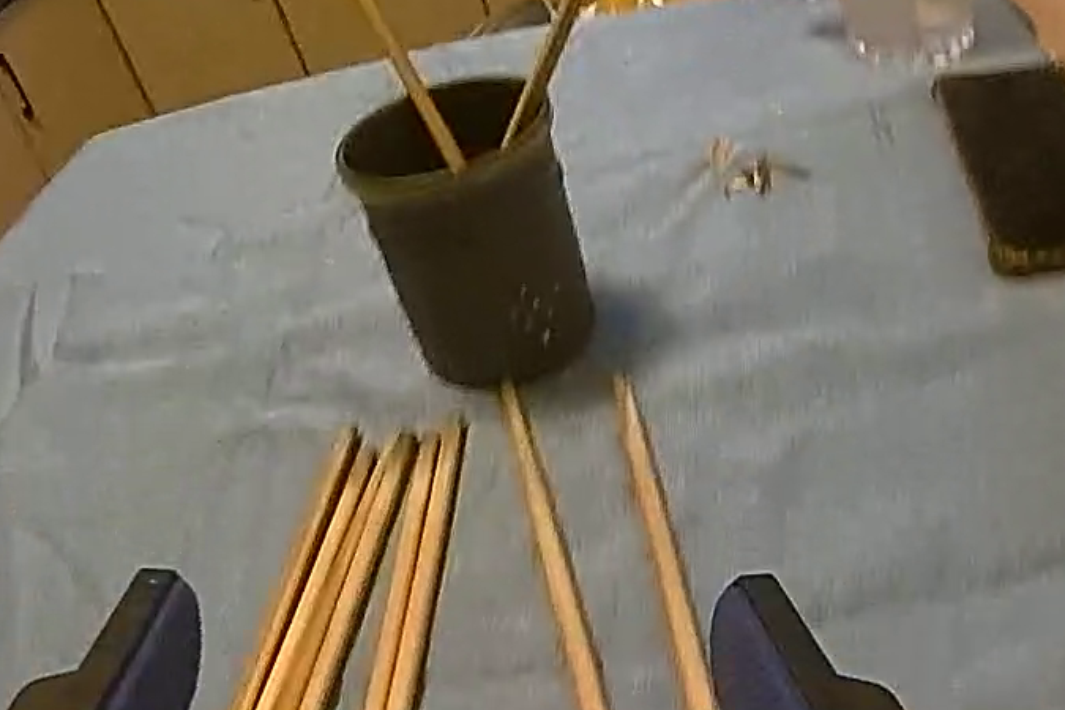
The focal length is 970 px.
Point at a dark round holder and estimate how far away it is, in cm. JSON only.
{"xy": [480, 251], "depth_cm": 33.7}
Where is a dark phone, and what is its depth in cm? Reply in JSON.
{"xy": [1059, 202], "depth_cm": 34.2}
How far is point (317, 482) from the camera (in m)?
0.364
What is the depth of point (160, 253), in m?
0.555
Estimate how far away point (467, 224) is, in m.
0.331
